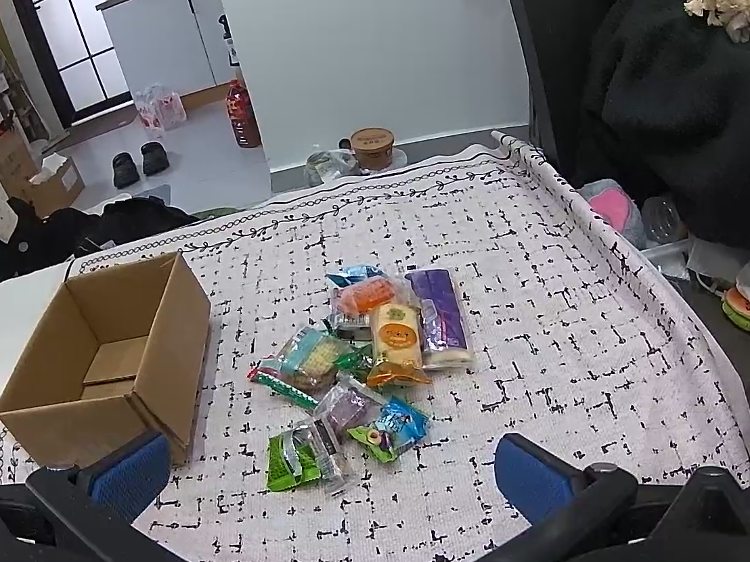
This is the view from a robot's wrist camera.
In the image, should the box at (112, 364) move up or down to reach the green packet at (292, 464)?
down
what sideways direction should the box at (112, 364) move in to be centred in the image horizontally?
right
Would the green packet at (292, 464) be too wide for fingers opened to 7 centimetres? (yes/no)
No
